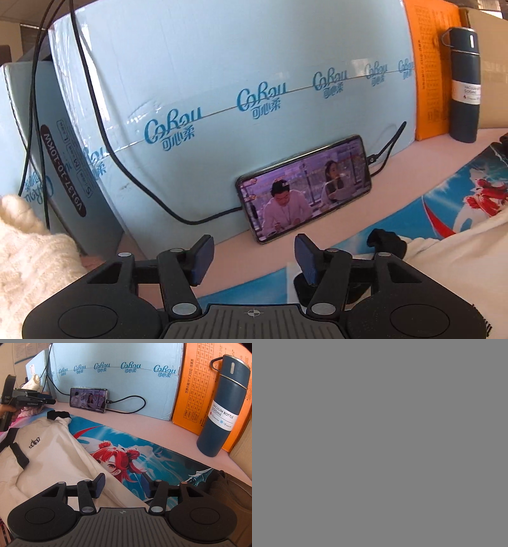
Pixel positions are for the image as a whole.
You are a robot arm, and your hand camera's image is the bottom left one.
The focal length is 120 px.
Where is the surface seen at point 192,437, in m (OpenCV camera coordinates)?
(0.183, -0.026, 0.267)

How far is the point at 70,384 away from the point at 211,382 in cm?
44.4

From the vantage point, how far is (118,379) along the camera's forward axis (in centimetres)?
28.7

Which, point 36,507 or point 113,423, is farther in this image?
point 113,423

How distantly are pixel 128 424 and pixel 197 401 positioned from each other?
0.19 metres

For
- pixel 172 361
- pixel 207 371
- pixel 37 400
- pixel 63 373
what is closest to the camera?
pixel 207 371

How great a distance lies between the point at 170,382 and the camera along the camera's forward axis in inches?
9.53

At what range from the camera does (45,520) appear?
41mm

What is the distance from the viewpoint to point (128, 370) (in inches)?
10.30

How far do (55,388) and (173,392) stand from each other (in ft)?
1.48

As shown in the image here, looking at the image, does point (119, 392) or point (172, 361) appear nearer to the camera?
point (172, 361)

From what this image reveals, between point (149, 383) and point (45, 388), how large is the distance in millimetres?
491

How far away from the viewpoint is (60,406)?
1.339ft

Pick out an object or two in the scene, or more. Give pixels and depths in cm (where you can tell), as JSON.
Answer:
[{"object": "cream shirt", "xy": [52, 453]}, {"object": "picture mat", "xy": [142, 456], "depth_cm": 21.9}]

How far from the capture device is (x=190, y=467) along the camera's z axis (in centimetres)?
19.7

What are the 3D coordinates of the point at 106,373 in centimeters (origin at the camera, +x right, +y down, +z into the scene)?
(-4.5, -21.4, 28.8)

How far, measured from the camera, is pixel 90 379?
319 mm

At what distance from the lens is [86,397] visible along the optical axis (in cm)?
34.7
